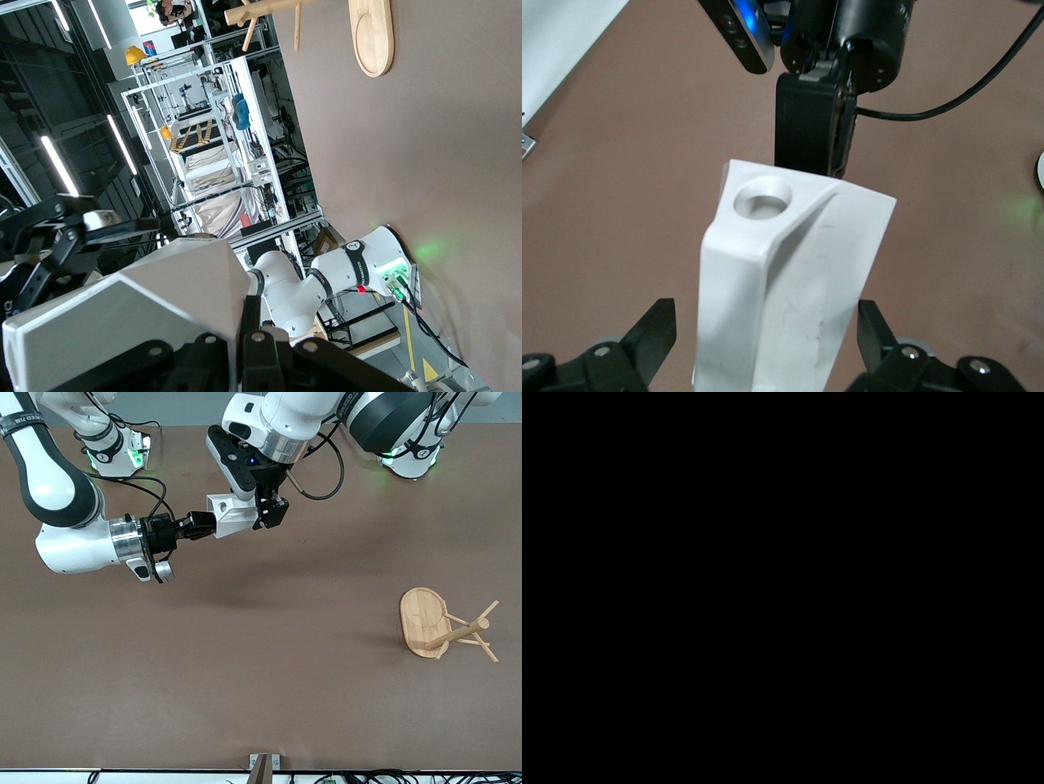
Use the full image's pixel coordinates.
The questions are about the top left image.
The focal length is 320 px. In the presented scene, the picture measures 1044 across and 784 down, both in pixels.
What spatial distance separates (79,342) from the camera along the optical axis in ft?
0.45

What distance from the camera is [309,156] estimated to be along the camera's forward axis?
1621 mm

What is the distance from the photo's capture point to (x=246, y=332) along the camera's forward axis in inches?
4.90

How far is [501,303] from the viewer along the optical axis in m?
0.61

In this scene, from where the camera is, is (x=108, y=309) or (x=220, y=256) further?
(x=220, y=256)

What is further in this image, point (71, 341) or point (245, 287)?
point (245, 287)

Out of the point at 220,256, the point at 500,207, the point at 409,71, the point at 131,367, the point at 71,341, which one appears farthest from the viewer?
the point at 409,71

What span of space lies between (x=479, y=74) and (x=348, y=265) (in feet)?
1.99

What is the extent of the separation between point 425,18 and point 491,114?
206mm

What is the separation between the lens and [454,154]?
1.940ft

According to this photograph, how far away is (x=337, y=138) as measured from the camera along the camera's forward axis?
1.15m

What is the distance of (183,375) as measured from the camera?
0.09m

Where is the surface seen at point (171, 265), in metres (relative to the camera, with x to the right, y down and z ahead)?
(-0.046, 0.034, 0.157)

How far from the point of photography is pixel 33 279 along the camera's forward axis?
0.27 metres

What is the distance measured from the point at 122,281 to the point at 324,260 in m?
0.87

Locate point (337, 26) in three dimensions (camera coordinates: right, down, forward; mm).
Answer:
(206, -469, 861)

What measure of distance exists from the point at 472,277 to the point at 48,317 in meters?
0.76
